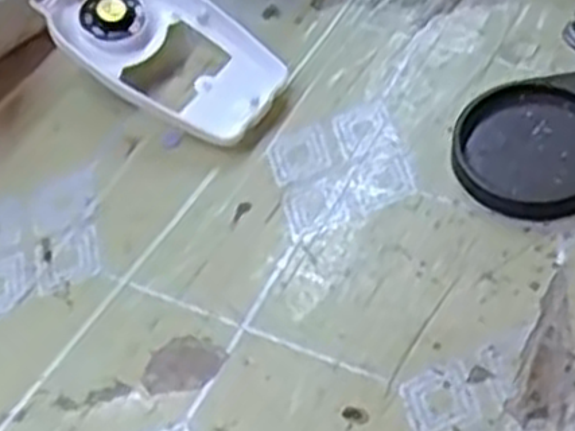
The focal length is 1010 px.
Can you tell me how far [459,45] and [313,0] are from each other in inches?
3.07

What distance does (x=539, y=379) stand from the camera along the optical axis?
0.35 m

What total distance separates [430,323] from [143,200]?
134 millimetres

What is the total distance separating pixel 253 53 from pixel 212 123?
0.04m

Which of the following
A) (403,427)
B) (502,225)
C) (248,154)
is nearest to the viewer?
(403,427)

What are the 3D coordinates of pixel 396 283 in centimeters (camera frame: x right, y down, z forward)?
(4.2, 2.6, 38.6)

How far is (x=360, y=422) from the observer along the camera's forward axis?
0.35 m

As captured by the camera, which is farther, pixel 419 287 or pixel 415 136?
pixel 415 136

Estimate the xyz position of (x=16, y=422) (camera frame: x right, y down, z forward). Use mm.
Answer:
(-95, 73, 373)

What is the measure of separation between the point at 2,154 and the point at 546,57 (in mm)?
244

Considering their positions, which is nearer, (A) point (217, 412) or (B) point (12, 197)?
(A) point (217, 412)

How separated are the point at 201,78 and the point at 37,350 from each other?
0.14m

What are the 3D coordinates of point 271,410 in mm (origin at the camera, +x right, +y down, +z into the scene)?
(-5, 68, 361)

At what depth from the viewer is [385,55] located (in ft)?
1.51

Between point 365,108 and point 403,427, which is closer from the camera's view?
point 403,427

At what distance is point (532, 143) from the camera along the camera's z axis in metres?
0.41

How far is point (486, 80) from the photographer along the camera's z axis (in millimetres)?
446

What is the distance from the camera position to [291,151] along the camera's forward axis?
17.07 inches

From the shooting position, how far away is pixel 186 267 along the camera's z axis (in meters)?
0.40

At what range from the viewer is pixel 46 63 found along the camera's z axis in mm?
484

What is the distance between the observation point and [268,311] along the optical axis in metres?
0.39

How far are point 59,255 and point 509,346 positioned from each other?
181 mm

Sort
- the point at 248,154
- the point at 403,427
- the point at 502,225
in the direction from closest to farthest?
the point at 403,427
the point at 502,225
the point at 248,154
